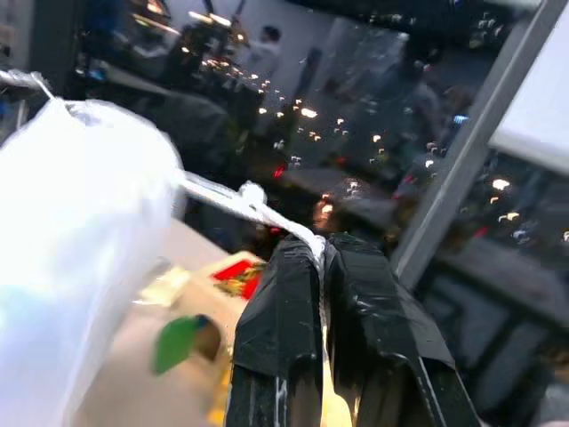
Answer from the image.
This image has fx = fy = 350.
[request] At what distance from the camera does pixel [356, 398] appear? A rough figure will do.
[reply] 6 cm
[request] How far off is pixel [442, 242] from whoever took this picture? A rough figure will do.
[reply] 89 cm
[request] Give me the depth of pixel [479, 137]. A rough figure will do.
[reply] 79 cm
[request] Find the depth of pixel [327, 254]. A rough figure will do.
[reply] 8 cm
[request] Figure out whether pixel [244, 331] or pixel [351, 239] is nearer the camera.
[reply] Pixel [244, 331]
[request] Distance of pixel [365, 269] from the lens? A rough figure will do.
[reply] 7 cm
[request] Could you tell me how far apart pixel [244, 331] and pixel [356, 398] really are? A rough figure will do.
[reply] 2 cm
